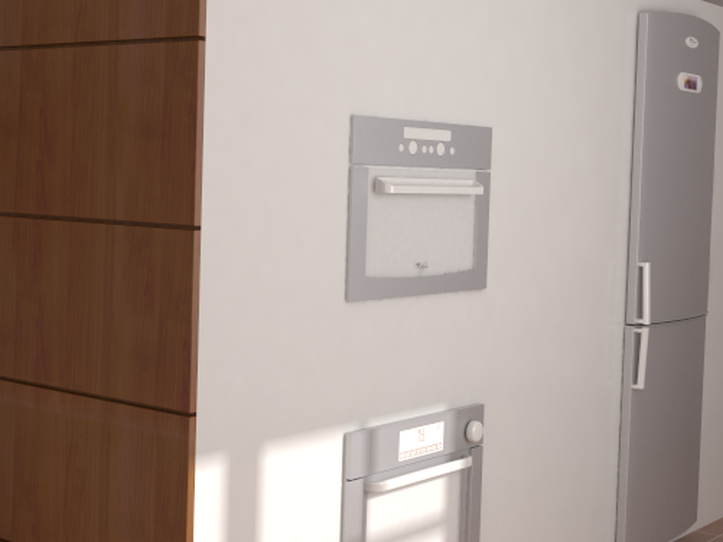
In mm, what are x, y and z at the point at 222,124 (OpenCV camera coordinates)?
(-298, -316, 2761)

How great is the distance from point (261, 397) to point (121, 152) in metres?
0.63

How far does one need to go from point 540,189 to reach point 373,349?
89 centimetres

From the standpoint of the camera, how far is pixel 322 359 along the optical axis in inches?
121

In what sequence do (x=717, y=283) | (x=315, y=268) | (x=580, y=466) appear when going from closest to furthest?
(x=315, y=268), (x=580, y=466), (x=717, y=283)

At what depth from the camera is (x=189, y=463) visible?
2758 millimetres

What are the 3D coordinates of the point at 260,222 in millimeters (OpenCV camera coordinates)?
(-226, -109, 2876)

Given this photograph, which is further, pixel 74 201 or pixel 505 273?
pixel 505 273

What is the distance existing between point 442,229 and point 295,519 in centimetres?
87

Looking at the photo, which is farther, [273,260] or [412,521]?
[412,521]

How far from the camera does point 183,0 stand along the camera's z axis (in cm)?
271

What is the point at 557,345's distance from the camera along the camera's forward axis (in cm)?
396

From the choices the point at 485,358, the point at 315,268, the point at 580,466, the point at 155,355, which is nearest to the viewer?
the point at 155,355

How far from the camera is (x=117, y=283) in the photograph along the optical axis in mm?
2877

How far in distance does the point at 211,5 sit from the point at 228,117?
0.24m

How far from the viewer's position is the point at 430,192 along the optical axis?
328 centimetres

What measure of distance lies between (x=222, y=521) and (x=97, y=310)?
552mm

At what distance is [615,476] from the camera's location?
433cm

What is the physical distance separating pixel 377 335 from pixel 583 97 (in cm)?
122

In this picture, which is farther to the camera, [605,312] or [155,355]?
[605,312]

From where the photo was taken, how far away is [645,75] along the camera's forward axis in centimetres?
422

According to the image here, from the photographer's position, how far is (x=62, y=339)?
3.00 meters

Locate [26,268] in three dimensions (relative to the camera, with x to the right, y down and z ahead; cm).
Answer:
(-80, -1, 308)
